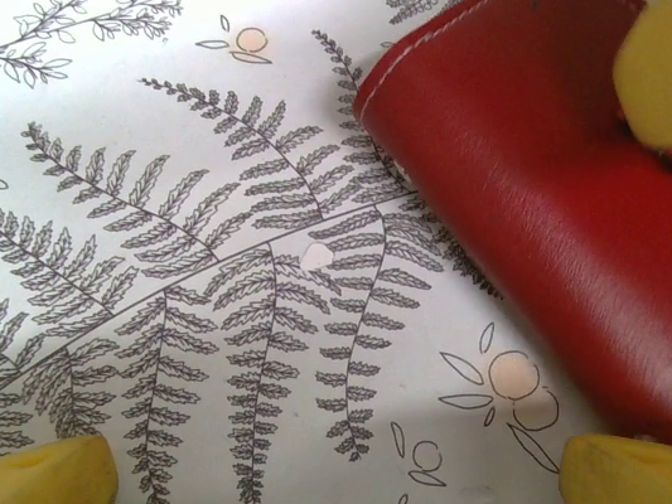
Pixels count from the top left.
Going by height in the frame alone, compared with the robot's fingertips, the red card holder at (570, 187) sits higher.
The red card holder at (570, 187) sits 6.5 centimetres from the gripper's fingertips.
